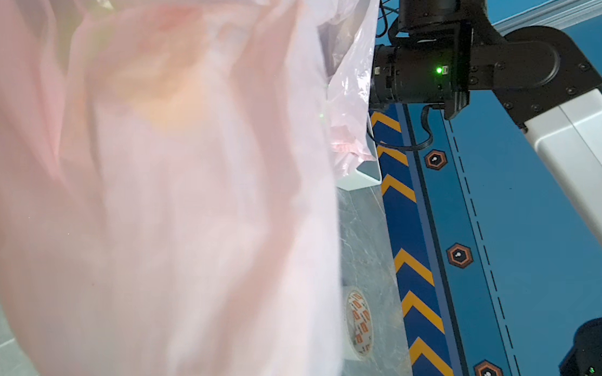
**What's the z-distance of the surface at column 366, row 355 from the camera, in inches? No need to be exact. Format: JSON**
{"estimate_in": 24}

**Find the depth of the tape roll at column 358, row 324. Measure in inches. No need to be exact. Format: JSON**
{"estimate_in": 24}

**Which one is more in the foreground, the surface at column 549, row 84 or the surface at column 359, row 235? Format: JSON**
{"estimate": "surface at column 549, row 84"}

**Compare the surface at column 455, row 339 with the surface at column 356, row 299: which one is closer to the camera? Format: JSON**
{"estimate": "surface at column 356, row 299"}

